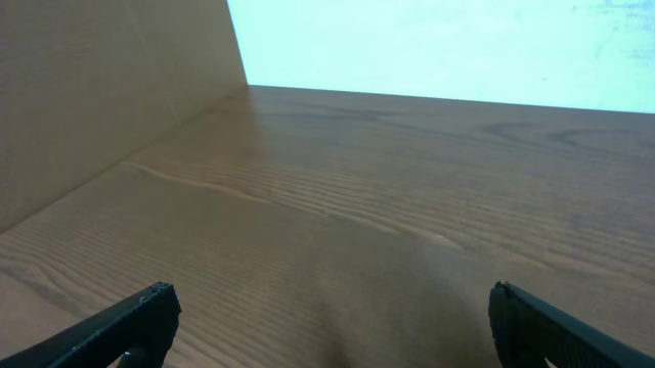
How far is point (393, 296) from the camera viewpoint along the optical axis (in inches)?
10.95

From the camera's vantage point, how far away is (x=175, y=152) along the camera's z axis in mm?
535

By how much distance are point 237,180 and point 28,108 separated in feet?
0.90

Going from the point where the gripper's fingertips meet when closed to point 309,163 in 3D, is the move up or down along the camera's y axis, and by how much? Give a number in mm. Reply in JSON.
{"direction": "up", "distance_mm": 64}

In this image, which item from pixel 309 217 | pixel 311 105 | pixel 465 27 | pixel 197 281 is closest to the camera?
pixel 197 281

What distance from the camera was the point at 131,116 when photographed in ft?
1.76

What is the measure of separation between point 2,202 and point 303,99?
0.47 meters

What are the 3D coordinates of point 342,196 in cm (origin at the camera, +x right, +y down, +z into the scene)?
(1.5, 1.5, 39.5)

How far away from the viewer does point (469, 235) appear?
32.4 cm

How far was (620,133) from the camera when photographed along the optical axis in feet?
1.45

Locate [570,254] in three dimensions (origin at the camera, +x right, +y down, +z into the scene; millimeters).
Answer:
(215, 62, 294)

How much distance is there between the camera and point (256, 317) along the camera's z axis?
277mm

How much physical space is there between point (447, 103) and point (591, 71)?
0.20m

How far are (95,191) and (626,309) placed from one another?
0.60 metres

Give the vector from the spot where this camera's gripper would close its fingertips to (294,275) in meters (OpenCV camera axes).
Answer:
(-0.032, 0.051, 0.213)

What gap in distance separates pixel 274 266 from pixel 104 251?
199mm

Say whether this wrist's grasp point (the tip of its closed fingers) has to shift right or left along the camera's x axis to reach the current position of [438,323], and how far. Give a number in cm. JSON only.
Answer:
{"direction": "right", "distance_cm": 8.5}

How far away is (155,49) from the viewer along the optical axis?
0.55 metres

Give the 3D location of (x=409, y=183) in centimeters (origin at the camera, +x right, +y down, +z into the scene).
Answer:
(9.6, -0.1, 40.2)

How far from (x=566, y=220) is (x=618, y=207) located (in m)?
0.06

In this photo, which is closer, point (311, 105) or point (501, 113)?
point (501, 113)

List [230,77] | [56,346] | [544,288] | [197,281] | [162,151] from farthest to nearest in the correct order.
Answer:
[230,77] → [162,151] → [197,281] → [544,288] → [56,346]

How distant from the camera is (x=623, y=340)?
230 millimetres

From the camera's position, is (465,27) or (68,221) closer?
(68,221)

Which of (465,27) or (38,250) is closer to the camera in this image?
(38,250)

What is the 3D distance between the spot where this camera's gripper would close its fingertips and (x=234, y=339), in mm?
204

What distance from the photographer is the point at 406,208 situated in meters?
0.37
